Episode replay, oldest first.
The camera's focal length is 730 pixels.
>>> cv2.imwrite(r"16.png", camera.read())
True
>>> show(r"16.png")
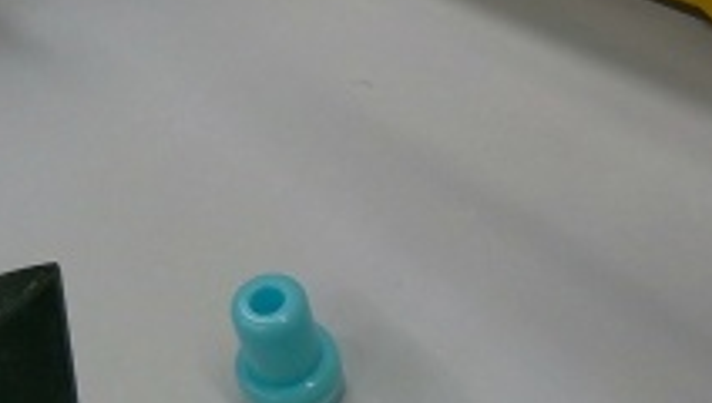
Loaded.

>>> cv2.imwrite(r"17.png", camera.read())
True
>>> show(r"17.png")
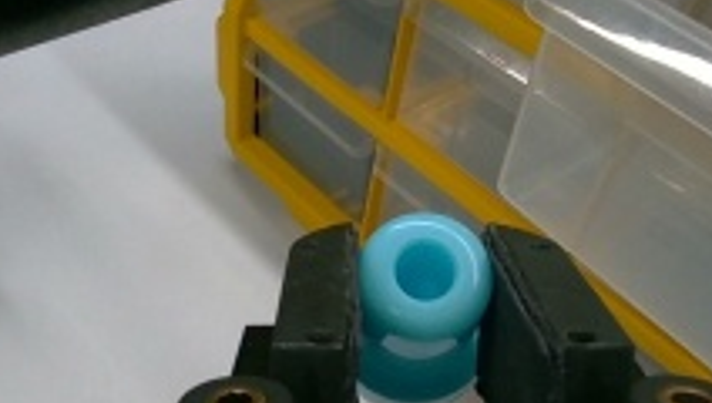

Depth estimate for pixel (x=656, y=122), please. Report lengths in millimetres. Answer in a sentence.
Judging by eye, pixel (x=656, y=122) is 179 mm from the camera.
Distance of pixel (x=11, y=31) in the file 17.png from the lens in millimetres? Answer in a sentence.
The image puts pixel (x=11, y=31) in the file 17.png at a depth of 1601 mm.
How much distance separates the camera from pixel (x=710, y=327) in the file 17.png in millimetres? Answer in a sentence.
The distance between the lens and pixel (x=710, y=327) in the file 17.png is 192 mm.
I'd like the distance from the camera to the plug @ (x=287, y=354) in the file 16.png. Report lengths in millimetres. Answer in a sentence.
Measured from the camera, the plug @ (x=287, y=354) in the file 16.png is 160 mm away.
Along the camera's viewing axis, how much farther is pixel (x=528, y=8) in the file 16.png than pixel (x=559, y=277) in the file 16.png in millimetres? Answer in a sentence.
From the camera, pixel (x=528, y=8) in the file 16.png is more distant than pixel (x=559, y=277) in the file 16.png by 100 mm.
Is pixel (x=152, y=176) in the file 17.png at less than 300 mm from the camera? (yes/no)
no
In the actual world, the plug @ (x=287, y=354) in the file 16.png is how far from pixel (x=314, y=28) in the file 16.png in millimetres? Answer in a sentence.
distance from the plug @ (x=287, y=354) in the file 16.png to pixel (x=314, y=28) in the file 16.png is roughly 181 mm
